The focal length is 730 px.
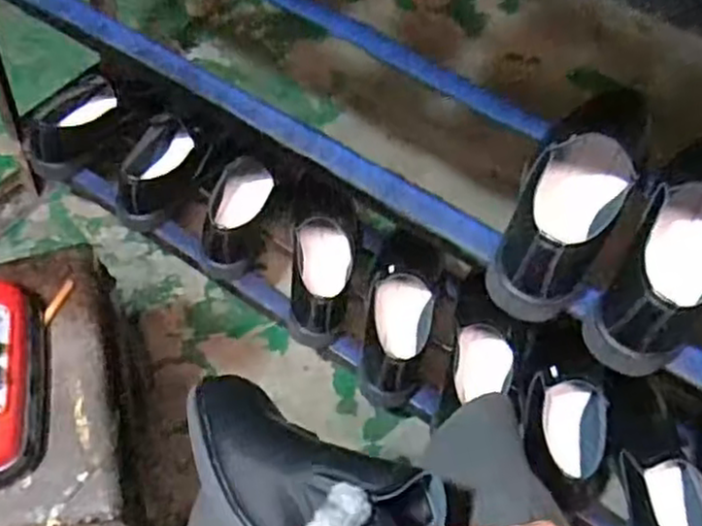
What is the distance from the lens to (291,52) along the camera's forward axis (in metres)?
1.343

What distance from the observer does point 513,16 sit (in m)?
1.408

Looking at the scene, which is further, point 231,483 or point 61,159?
point 61,159

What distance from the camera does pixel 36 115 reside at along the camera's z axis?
969 mm

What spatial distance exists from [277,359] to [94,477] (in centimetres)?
40.7

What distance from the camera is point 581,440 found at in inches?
33.72

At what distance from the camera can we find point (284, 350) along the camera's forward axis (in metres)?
1.005

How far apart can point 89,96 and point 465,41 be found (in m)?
0.768

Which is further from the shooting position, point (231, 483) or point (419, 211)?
point (419, 211)

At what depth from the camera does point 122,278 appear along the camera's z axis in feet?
3.395

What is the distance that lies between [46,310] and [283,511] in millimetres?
411

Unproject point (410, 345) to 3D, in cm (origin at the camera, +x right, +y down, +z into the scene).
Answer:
(7.2, 10.1, 89.3)

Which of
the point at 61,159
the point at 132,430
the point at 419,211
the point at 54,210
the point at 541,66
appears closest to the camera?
the point at 419,211

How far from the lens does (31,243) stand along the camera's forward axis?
1053 mm

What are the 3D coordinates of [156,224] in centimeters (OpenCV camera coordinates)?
(-26.1, -5.2, 97.2)

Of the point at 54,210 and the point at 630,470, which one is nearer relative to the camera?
the point at 630,470

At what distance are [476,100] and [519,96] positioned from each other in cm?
66.8

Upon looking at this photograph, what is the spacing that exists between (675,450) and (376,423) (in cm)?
35.4

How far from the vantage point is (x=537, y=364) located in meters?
0.867

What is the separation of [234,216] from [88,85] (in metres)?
0.300

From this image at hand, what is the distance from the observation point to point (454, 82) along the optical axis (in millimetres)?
774

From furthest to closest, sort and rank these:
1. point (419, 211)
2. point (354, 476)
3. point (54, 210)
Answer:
1. point (54, 210)
2. point (419, 211)
3. point (354, 476)

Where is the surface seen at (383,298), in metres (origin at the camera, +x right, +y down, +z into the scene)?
(0.041, 0.046, 0.949)
